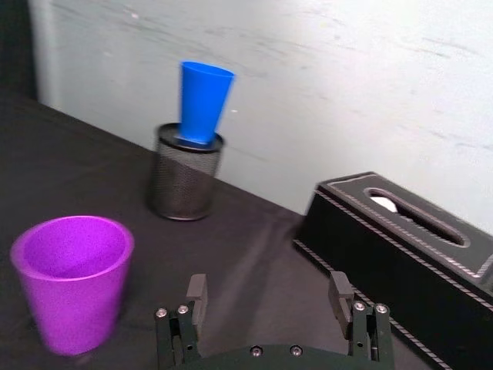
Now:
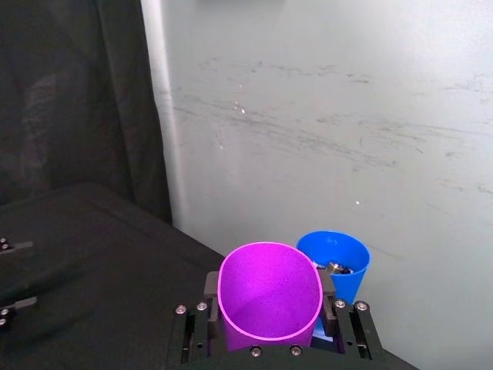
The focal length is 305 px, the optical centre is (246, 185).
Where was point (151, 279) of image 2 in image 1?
[27, 137]
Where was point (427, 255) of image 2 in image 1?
[282, 154]
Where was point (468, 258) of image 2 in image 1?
[308, 153]
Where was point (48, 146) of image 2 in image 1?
out of view
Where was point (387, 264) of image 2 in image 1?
[252, 166]
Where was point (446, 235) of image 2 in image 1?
[296, 135]
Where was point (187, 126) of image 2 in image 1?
[68, 27]
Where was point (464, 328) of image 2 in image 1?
[301, 211]
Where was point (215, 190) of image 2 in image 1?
[97, 103]
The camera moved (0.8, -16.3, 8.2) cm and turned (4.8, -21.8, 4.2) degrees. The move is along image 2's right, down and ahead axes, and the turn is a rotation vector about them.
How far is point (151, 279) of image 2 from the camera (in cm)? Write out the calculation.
In image 1: (27, 137)
Lens distortion: small
With the camera's turn undone = (27, 137) rotated by (-4.8, 21.8, -4.2) degrees = (170, 178)
Shift in y = 178 - 279 = -101 px
Pixels from centre = 178 - 185 = -7 px
Depth = (focal length × move down - pixels from centre × move ahead) / shift = (305 × (-16.3) - (-7) × 8.2) / (-101) = (-4971.5 - (-57.4)) / (-101) = -4914.1 / (-101) = 48.7 cm
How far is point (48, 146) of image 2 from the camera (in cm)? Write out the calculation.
In image 1: out of view, so can't triangulate
Estimated depth ≈ 73.6 cm
